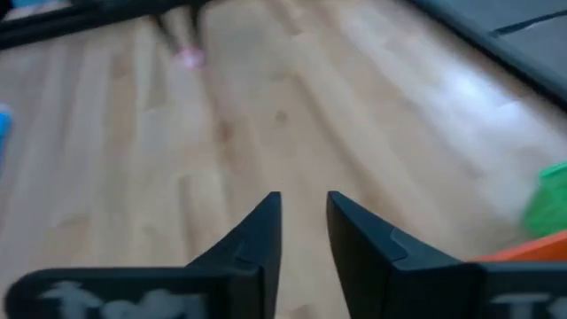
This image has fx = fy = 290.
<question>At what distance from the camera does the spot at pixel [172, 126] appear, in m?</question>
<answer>0.348</answer>
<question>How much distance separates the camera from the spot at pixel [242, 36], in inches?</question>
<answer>18.2</answer>
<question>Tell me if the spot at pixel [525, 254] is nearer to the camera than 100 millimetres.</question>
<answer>No.</answer>
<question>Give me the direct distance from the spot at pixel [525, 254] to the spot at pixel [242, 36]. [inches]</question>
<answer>17.2</answer>
